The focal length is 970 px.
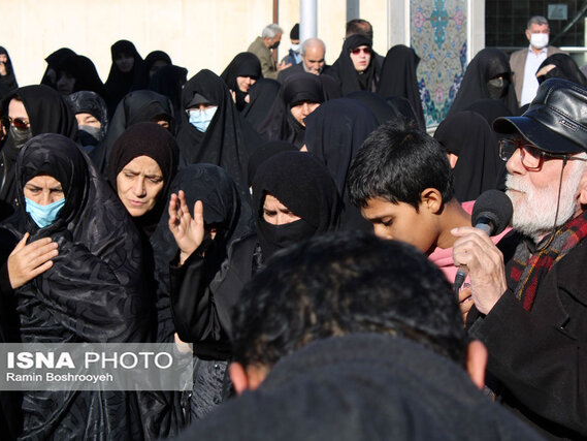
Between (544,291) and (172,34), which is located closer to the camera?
(544,291)

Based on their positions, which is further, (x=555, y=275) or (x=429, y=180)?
(x=429, y=180)

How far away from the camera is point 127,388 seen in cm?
348

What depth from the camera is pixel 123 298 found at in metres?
3.38

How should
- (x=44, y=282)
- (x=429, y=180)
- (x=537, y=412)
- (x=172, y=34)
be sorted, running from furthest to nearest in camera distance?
(x=172, y=34)
(x=44, y=282)
(x=429, y=180)
(x=537, y=412)

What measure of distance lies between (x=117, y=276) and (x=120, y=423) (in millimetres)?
516

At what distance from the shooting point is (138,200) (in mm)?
3878

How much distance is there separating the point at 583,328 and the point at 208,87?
14.1 ft

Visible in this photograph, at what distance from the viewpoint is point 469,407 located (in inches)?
36.9

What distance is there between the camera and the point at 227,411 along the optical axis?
0.88 metres

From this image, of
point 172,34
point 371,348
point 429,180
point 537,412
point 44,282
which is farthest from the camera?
point 172,34

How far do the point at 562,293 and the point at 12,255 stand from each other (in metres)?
2.01

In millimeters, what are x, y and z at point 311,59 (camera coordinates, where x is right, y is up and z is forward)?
(150, 1372, 8241)

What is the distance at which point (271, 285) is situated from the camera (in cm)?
108

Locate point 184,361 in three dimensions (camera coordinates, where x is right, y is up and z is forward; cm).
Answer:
(-40, -51, 352)

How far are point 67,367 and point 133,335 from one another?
0.25m

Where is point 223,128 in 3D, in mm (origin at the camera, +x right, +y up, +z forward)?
(-427, 559, 5893)

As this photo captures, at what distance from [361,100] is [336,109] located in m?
0.95

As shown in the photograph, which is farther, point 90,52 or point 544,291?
point 90,52

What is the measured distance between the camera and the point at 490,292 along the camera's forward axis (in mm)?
2024

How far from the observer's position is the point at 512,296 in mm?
1980

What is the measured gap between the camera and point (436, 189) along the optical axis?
262 centimetres

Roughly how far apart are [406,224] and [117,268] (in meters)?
1.27
